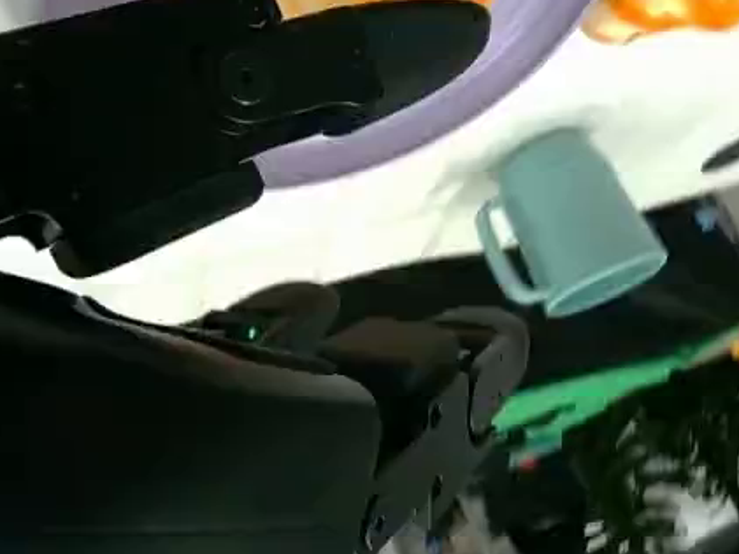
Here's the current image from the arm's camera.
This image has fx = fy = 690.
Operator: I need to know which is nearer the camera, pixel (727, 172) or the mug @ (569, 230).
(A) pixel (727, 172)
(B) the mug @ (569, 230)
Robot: B
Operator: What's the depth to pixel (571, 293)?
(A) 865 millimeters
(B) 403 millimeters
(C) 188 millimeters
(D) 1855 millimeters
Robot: B
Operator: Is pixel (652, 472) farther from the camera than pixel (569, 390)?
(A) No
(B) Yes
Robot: B
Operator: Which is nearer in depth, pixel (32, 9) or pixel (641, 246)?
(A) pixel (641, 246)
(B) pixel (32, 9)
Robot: B
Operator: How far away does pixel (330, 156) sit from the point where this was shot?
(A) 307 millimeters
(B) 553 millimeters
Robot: A
